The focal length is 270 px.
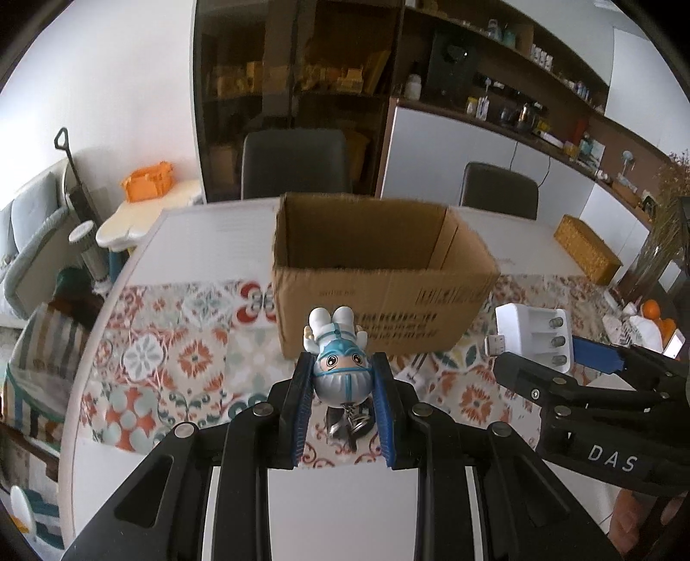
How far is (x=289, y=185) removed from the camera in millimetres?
871

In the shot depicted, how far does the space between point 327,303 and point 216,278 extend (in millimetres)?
264

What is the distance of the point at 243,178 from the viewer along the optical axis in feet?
2.685

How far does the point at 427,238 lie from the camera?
0.377 m

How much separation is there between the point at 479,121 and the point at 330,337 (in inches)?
49.84

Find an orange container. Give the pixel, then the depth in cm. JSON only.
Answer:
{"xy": [147, 181], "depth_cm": 105.5}

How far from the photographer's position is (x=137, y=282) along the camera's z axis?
39.1 cm

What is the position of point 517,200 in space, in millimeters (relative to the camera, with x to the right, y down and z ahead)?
(609, -324, 732)

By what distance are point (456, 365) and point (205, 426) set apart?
1.101 feet

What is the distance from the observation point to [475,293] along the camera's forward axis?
259mm

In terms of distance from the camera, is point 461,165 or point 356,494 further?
point 461,165

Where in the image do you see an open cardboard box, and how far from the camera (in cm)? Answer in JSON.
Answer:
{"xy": [375, 276], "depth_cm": 22.7}

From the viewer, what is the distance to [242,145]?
3.325ft

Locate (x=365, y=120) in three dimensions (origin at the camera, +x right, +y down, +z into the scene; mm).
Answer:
(104, -789, 1024)

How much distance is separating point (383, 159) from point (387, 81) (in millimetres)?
371

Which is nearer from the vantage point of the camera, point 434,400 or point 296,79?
point 434,400

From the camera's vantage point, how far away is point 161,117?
0.988 meters

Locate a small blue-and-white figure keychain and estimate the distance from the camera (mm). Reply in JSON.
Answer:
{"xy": [340, 358], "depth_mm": 110}

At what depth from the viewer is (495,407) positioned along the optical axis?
29.3 centimetres

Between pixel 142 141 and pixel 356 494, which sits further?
pixel 142 141
